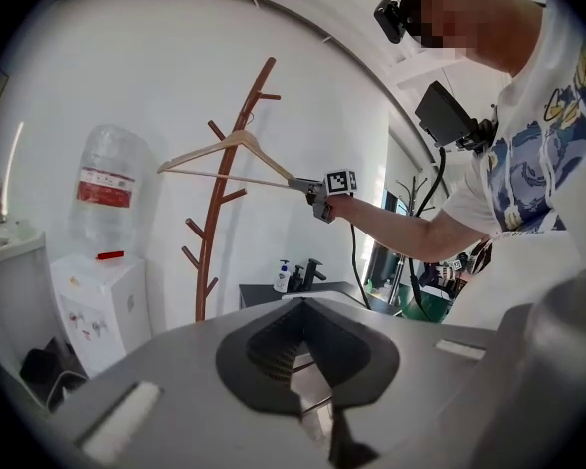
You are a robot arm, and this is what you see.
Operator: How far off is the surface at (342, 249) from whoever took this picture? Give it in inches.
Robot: Approximately 41.1 in.
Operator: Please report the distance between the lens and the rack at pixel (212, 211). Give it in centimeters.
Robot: I'd estimate 40.3 cm.
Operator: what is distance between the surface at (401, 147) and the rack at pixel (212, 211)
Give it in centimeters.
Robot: Looks like 239.0 cm.
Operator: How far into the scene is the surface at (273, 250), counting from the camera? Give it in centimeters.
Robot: Estimated at 80.8 cm.
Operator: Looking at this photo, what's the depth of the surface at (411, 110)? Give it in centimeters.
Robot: 115.1 cm, roughly.
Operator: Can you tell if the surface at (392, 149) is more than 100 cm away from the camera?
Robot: Yes.
